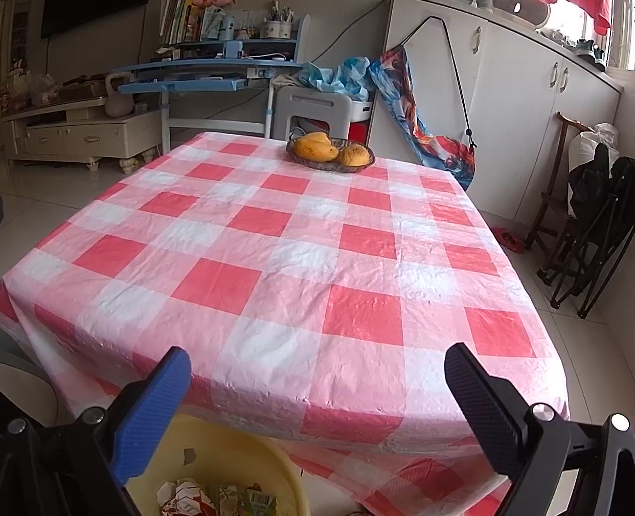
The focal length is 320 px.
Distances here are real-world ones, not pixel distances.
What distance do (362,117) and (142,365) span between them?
4.081 ft

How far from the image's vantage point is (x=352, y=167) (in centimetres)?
45.5

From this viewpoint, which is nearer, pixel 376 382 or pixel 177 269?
pixel 376 382

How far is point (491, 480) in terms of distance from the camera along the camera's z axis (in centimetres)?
18.3

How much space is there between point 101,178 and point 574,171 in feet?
7.072

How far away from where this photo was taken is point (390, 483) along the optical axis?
266 millimetres

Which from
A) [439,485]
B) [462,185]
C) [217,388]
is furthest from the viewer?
[462,185]

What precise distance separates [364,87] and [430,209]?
0.947m

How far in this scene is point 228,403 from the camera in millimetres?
167

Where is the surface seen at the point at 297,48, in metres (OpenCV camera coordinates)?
(-0.088, -0.938, 1.182)

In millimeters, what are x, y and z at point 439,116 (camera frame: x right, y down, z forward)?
(503, -583, 1132)

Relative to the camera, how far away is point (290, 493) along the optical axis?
26.9cm

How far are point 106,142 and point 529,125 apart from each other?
203.9 cm

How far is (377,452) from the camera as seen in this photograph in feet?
0.623

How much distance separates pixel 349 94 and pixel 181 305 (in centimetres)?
114.4

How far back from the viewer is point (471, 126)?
3.693ft

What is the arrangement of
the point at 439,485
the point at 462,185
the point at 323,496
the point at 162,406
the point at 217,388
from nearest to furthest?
1. the point at 162,406
2. the point at 217,388
3. the point at 439,485
4. the point at 323,496
5. the point at 462,185

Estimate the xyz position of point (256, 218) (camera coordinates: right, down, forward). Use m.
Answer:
(-0.063, -0.041, 0.319)

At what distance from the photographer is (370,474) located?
0.899ft

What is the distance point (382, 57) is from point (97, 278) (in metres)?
1.231

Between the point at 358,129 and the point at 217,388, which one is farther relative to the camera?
the point at 358,129

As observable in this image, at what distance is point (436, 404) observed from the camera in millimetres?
162
